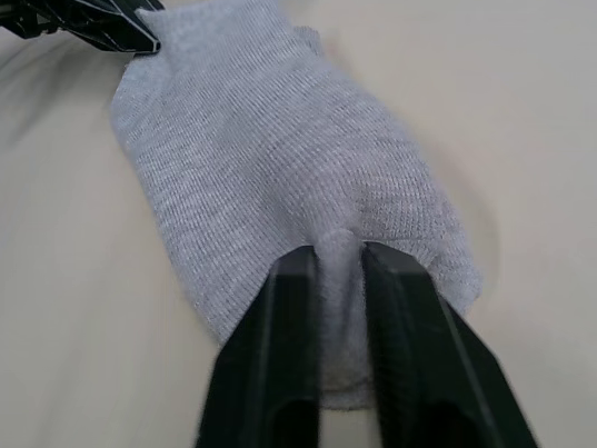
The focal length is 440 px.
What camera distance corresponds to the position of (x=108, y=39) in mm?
199

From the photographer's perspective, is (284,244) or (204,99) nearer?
(284,244)

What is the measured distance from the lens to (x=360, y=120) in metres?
0.116

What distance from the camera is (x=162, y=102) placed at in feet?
0.550

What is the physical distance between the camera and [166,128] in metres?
0.156

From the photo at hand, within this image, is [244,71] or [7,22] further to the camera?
[7,22]

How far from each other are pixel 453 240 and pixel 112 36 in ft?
0.576

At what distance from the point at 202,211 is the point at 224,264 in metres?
0.019

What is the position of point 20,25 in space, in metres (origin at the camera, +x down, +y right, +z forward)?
(-0.099, -0.138, 0.221)

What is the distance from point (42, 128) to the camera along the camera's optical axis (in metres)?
0.247

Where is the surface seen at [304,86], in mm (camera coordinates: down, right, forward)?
(-41, 2, 130)

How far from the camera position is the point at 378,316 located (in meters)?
0.076

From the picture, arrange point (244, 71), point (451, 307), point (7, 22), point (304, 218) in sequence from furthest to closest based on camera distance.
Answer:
point (7, 22)
point (244, 71)
point (304, 218)
point (451, 307)

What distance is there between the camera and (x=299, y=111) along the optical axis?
0.396 ft

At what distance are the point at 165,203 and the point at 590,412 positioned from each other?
122mm

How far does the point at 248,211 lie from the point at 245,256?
0.041 ft

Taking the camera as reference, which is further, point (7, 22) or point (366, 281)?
point (7, 22)

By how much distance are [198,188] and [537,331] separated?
0.097 meters

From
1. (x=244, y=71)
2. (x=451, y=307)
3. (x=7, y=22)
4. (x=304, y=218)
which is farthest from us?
(x=7, y=22)

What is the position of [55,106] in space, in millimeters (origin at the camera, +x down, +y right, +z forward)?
(-67, -138, 253)

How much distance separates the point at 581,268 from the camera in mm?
108

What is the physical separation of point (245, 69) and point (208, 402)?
114 mm

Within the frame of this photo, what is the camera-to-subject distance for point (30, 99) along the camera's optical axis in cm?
26.0
